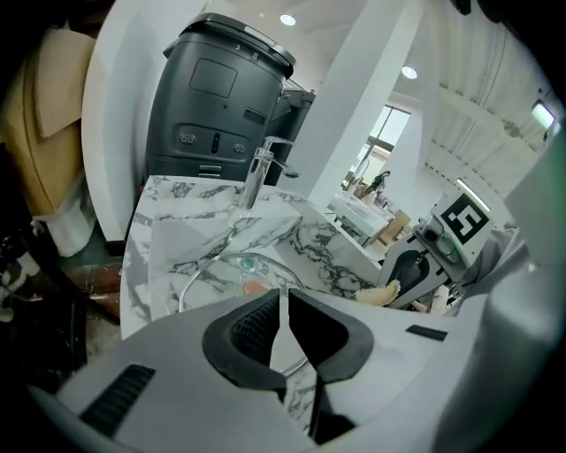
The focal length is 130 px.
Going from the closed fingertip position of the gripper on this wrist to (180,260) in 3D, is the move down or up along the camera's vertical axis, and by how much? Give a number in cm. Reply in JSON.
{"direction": "down", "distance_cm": 3.1}

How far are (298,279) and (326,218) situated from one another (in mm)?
201

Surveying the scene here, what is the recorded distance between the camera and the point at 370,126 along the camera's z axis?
1.575ft

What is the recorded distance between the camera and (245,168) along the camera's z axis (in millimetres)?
648

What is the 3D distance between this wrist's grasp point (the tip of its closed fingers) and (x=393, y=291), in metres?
0.14

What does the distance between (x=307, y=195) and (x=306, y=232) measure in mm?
210

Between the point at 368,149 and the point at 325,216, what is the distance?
5.18m

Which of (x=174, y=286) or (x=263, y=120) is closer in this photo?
(x=174, y=286)

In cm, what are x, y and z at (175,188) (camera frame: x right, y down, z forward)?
(-22.8, -8.0, 23.8)

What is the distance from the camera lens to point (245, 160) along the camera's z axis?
622 millimetres

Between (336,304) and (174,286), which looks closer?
(336,304)

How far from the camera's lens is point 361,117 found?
417 mm

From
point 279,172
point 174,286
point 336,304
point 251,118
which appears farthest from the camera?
point 279,172

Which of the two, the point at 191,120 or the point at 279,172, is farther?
the point at 279,172

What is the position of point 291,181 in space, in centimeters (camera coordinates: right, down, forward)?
(4.8, -21.9, 65.4)

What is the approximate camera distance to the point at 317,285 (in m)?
0.39

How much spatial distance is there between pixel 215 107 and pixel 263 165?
41.2 centimetres

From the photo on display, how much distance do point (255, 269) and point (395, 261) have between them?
320 mm

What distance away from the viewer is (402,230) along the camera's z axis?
2.98 m

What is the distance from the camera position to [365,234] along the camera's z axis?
0.64m

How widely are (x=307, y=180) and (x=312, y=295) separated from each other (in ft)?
1.83

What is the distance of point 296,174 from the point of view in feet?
0.69

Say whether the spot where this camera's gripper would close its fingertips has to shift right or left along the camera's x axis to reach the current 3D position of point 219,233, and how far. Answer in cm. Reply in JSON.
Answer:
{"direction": "left", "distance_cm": 15.0}

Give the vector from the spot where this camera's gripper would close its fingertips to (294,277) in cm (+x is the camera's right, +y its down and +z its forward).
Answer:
(2.8, 10.3, 27.4)

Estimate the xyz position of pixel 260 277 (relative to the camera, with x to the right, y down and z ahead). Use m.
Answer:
(-0.057, 0.139, 0.340)

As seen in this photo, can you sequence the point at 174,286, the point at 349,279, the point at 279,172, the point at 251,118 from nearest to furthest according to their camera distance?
1. the point at 174,286
2. the point at 349,279
3. the point at 251,118
4. the point at 279,172

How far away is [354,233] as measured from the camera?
2.279ft
